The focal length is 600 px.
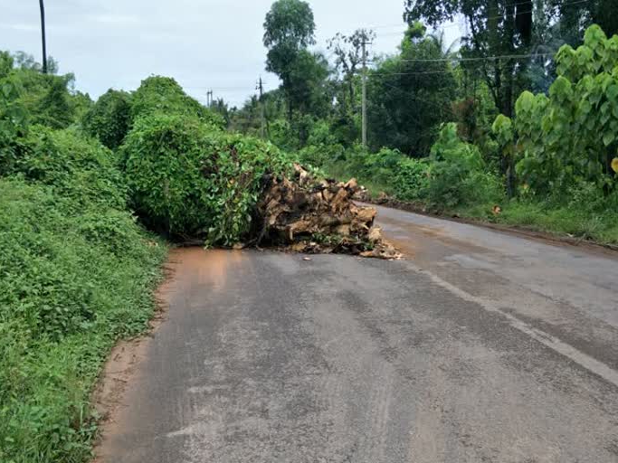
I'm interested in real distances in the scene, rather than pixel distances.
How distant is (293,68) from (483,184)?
2959 cm

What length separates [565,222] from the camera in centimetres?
1354

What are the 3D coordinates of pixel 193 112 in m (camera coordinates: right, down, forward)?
(-2.90, -2.98, 14.94)

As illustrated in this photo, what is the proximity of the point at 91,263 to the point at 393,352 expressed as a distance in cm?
380

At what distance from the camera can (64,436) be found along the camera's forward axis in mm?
3486

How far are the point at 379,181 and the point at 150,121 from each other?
16.9m

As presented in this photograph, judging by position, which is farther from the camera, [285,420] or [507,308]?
[507,308]

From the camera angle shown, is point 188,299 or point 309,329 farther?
point 188,299

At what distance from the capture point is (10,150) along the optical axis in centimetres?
950

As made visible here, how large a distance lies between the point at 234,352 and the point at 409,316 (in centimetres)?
201

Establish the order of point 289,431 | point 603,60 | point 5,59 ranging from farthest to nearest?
point 5,59, point 603,60, point 289,431

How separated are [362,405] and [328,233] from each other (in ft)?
24.2

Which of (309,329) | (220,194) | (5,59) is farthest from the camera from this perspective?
(5,59)

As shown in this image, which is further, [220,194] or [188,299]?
[220,194]

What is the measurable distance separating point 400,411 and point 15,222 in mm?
4911

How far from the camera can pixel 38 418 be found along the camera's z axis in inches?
137

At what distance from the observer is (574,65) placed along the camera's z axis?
46.4 ft

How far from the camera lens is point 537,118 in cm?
1505

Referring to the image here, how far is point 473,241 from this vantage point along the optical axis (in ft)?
40.4

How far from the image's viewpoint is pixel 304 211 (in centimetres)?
1160

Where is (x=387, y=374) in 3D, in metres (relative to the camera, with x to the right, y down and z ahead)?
(0.61, 1.11, 4.64)

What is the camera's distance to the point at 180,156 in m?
11.5

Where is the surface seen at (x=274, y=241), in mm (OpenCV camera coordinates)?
(-670, 202, 11663)
